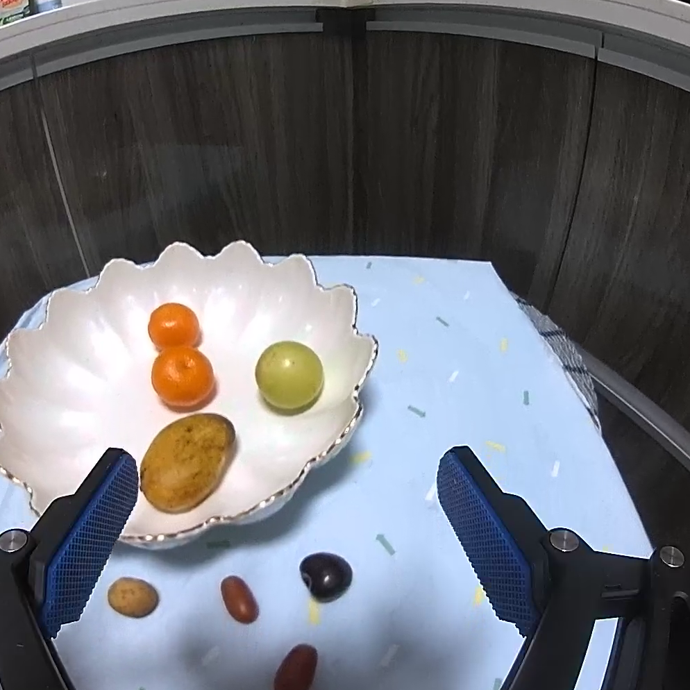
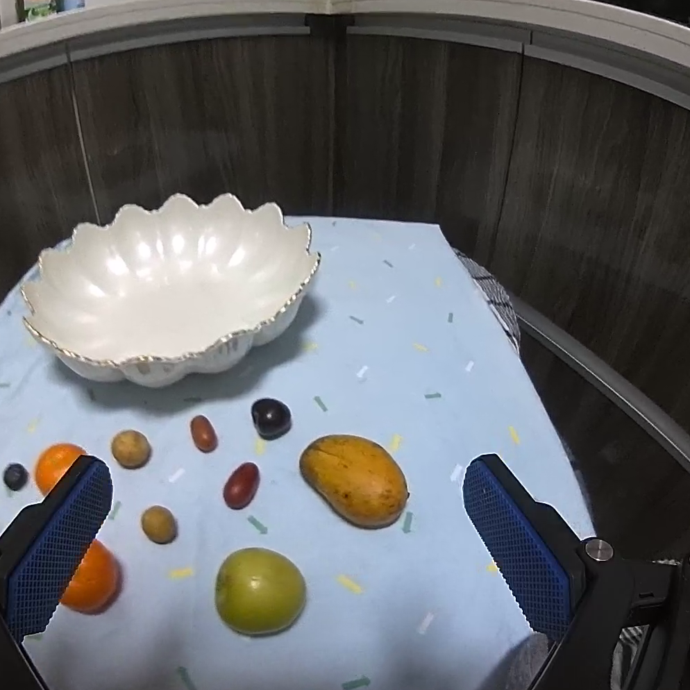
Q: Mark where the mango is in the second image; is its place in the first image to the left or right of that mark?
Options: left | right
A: left
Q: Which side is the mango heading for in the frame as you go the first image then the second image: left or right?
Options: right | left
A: right
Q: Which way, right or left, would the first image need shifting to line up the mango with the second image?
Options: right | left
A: right
